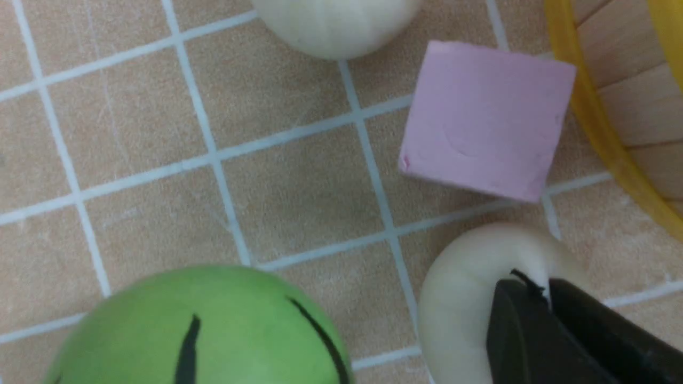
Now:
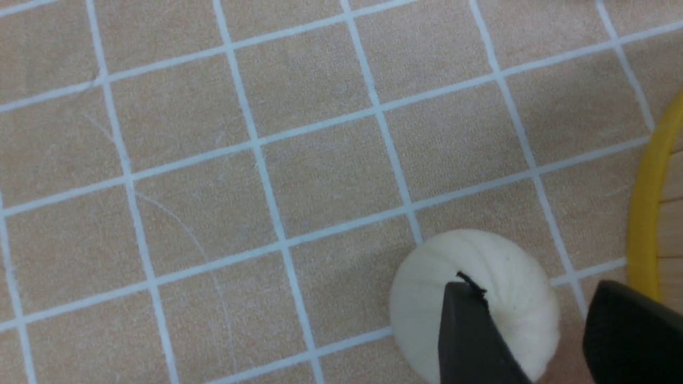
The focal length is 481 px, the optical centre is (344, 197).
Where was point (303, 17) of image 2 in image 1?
out of view
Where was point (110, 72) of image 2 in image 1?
out of view
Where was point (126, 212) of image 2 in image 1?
out of view
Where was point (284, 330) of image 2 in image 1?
[149, 18]
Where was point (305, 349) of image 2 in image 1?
[173, 37]
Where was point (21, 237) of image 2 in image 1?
out of view
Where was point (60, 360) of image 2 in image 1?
out of view
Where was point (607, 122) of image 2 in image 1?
out of view
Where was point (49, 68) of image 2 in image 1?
out of view
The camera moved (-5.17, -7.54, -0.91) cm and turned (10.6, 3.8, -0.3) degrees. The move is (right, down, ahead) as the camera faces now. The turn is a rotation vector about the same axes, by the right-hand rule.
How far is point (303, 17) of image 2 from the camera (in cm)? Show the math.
Match in image 1: out of view, so can't triangulate
Estimated depth: about 18.7 cm
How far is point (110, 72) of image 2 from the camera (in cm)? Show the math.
Match in image 1: out of view, so can't triangulate
Estimated depth: about 18.4 cm
